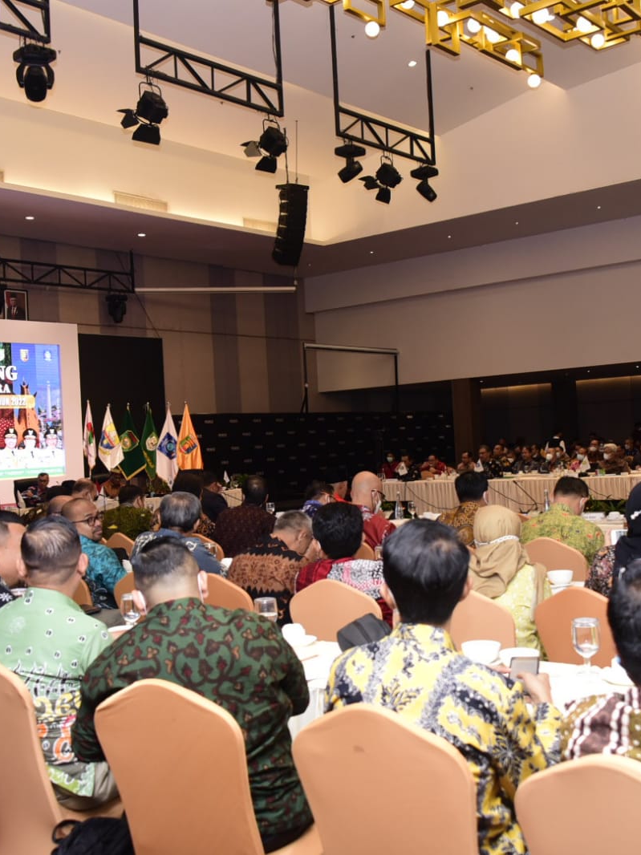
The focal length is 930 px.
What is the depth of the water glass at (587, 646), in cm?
252.9
